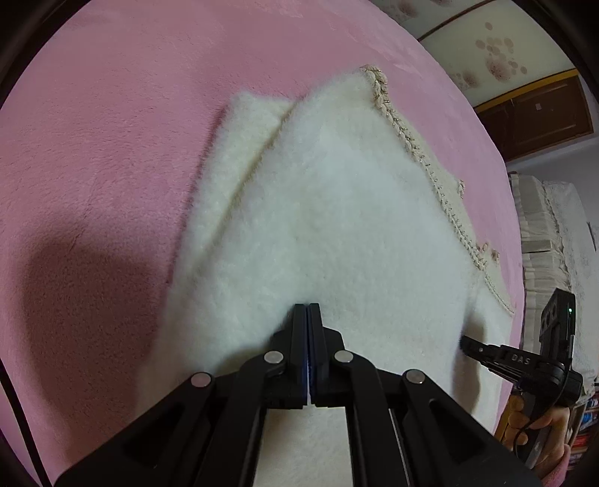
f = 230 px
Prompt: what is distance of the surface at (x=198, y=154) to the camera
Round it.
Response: I'd estimate 13 cm.

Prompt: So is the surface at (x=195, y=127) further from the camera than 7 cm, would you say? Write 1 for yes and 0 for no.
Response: 1

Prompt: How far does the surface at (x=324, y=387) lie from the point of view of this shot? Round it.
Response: Its depth is about 8 cm.

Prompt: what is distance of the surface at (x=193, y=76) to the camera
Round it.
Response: The depth is 12 cm.

